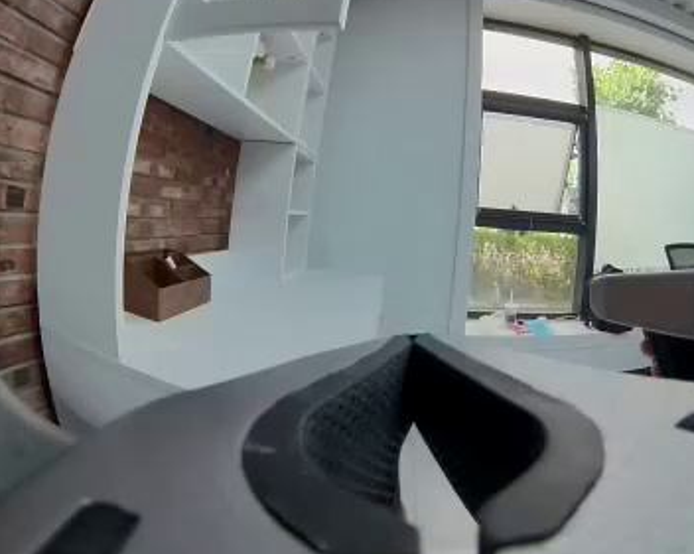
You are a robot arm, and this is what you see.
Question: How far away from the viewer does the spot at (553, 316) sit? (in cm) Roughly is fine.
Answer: 192

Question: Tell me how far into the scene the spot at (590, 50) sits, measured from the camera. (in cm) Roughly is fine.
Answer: 135

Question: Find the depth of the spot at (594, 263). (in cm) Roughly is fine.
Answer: 176

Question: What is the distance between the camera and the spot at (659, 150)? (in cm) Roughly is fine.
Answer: 151

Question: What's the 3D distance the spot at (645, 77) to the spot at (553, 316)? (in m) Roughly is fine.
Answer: 2.28

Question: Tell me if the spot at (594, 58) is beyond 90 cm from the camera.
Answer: yes

